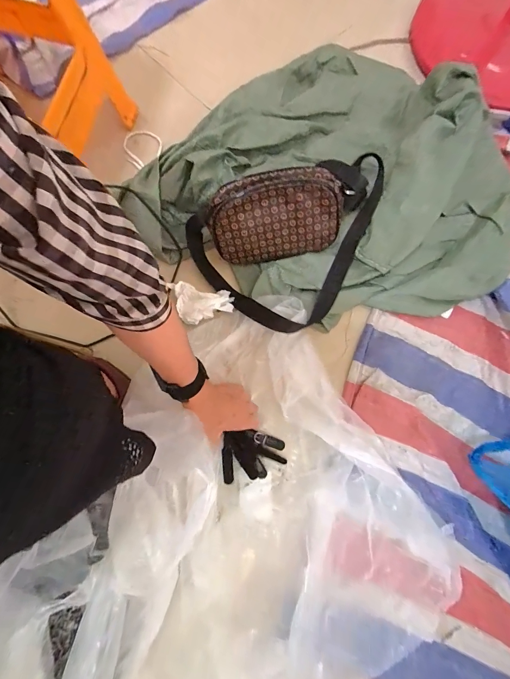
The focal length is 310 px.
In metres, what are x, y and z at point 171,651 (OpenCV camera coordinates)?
(-0.125, 0.468, 0.466)

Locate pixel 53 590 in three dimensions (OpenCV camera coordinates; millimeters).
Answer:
(-295, 366, 452)

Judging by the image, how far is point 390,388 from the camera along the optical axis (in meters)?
0.55

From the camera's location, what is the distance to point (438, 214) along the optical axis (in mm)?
606

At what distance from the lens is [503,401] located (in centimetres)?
56.8

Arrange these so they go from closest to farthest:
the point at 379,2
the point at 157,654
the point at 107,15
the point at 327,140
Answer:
the point at 157,654 → the point at 327,140 → the point at 107,15 → the point at 379,2

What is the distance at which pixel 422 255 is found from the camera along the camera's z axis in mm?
606

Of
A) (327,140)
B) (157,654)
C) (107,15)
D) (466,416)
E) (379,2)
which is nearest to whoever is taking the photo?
(157,654)

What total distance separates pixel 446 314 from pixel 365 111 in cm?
44.9

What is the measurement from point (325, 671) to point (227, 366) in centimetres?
46.7

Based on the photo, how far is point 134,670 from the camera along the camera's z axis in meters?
0.42

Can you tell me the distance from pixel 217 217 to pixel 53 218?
35.1 centimetres

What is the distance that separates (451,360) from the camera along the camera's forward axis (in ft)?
1.92

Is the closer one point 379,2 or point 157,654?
point 157,654

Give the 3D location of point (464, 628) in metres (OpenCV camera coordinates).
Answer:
(0.333, 0.459, 0.492)

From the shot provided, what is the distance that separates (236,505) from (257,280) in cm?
39.4

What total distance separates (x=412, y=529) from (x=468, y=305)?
1.391ft

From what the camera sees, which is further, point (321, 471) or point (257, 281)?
point (257, 281)

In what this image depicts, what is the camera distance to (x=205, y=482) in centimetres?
34.3

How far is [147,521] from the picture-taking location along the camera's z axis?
0.42m

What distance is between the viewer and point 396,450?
526 mm

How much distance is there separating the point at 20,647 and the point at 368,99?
1.12 m
